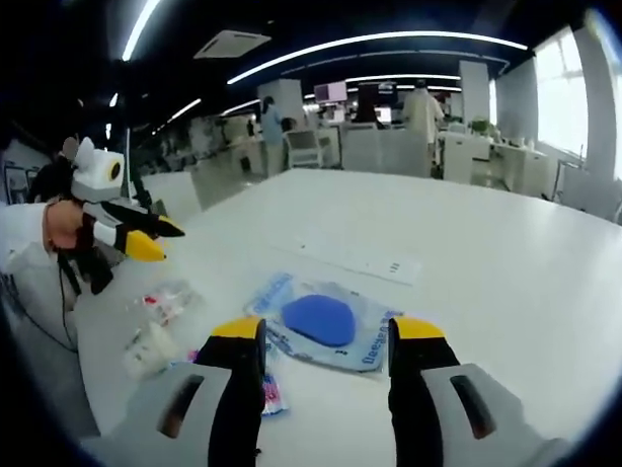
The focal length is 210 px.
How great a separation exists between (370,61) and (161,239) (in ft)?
18.604

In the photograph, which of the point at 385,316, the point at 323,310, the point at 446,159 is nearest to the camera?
the point at 385,316

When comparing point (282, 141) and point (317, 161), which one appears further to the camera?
point (282, 141)

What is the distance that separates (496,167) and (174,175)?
5542 millimetres

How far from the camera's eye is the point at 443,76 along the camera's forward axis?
3.392m

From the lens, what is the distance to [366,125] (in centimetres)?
205.2

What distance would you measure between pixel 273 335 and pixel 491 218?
60.7 centimetres

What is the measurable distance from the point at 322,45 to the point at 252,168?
3.006 m

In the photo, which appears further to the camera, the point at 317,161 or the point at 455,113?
the point at 455,113

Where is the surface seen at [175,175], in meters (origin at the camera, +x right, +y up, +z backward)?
(-1.380, 0.564, -1.807)

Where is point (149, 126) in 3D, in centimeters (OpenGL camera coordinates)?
(-393.7, 249.2, -356.6)

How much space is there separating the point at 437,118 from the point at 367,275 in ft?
8.282

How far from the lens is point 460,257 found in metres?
0.348

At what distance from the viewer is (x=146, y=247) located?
17.5cm

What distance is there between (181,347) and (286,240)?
1.079ft

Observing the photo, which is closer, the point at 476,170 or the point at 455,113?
the point at 476,170

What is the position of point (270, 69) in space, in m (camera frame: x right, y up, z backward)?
(-1.093, 4.190, -4.263)

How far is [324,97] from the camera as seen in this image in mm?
3038

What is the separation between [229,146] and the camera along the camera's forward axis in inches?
196.07

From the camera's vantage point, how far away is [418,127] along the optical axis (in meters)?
2.018

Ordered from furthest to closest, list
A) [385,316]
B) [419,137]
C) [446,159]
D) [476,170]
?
[476,170], [446,159], [419,137], [385,316]

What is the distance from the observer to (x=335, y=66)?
4.196 meters

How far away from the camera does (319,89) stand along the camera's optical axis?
301.9 cm
